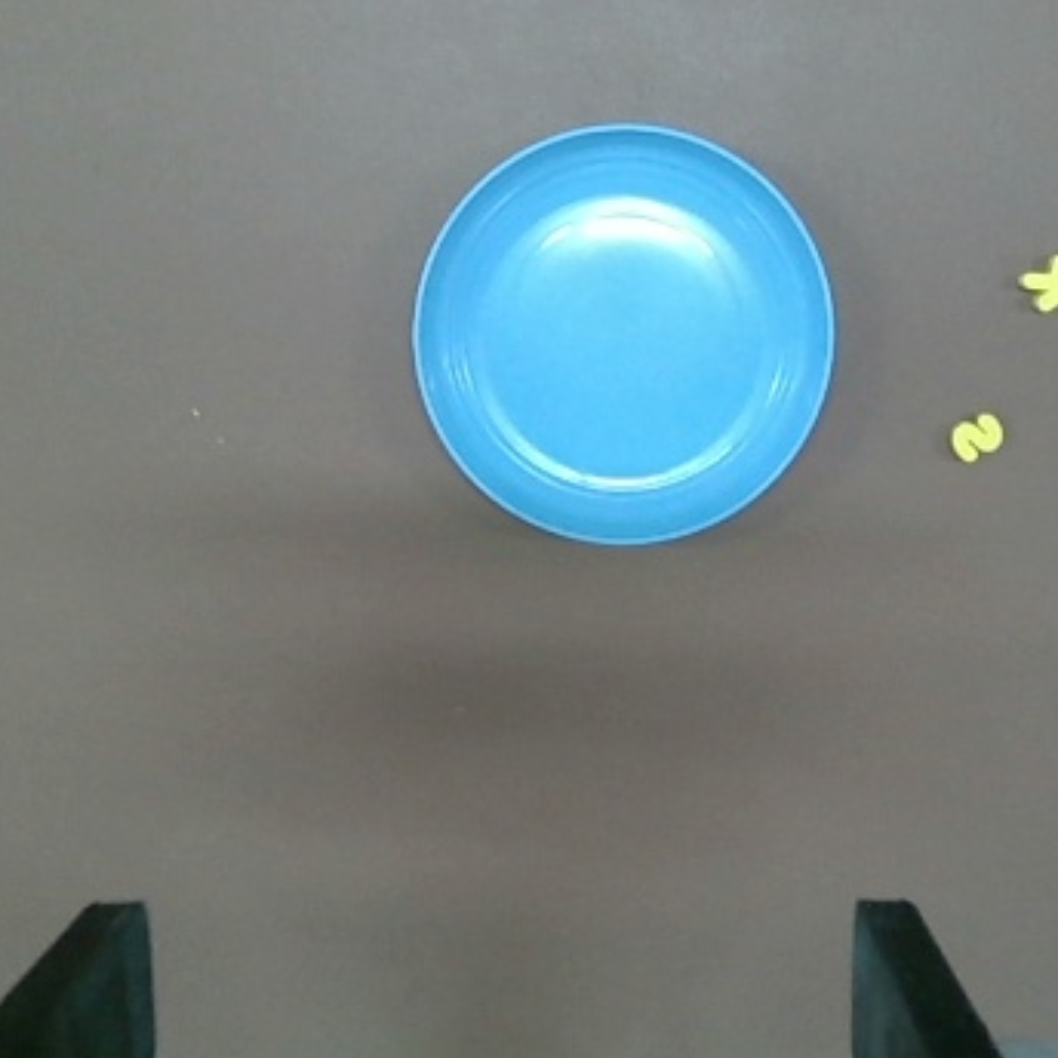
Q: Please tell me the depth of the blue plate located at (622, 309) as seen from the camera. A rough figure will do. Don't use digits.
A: fifty-eight centimetres
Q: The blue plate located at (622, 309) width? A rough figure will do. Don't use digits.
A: twenty centimetres
